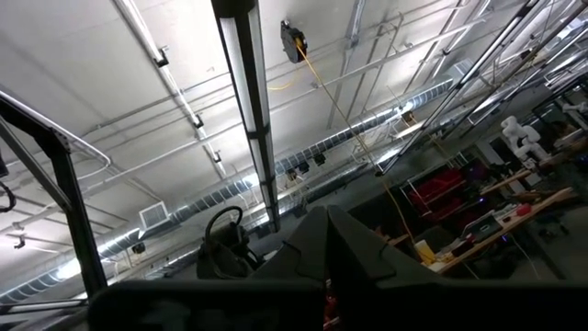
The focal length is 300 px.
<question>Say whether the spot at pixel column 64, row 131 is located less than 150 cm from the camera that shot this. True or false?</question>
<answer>False.</answer>
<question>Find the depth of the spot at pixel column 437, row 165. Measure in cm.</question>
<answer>Roughly 528.9 cm from the viewpoint.</answer>
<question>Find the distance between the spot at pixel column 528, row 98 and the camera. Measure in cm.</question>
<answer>Its depth is about 553.1 cm.</answer>
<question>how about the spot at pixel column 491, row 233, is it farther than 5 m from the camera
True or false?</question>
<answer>False.</answer>
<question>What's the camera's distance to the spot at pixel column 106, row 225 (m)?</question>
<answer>The spot at pixel column 106, row 225 sits about 3.738 m away.</answer>
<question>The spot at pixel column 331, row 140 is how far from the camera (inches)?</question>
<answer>175.4 in from the camera.</answer>
